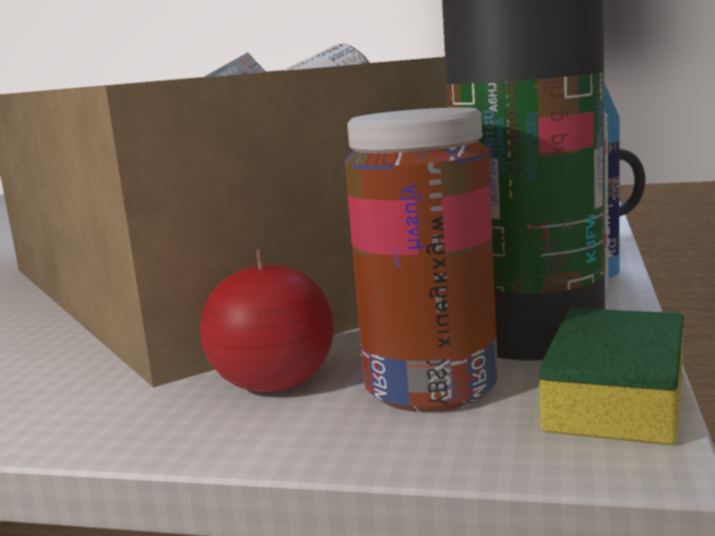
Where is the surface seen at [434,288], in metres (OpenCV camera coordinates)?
(0.036, 0.009, 0.373)

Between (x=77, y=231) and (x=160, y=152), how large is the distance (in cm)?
13.6

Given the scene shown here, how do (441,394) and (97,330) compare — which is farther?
(97,330)

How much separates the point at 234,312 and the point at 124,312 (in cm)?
10.4

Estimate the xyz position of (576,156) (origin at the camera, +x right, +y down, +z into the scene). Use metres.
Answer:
(0.117, -0.059, 0.424)

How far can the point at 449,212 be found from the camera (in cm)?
36.6

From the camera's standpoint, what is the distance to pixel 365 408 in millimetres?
406

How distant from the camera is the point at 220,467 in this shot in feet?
1.174

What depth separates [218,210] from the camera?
0.461 meters

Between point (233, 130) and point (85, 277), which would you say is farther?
point (85, 277)

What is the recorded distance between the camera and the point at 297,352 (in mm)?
409

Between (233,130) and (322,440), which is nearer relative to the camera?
(322,440)

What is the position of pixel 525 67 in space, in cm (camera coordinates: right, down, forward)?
(8.7, -10.3, 40.9)

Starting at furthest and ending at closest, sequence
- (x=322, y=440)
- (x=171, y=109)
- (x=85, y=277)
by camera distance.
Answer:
(x=85, y=277) → (x=171, y=109) → (x=322, y=440)

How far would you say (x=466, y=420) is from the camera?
0.383 metres

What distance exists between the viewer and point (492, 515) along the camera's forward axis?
319 mm

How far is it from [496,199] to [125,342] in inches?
9.48

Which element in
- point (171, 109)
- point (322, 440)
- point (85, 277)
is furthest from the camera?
point (85, 277)

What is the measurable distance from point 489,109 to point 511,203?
0.052 meters

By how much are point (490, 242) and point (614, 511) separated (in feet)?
0.458

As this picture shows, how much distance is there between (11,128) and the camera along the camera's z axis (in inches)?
26.13

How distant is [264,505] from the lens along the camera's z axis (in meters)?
0.344

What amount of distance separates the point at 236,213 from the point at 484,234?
158 mm
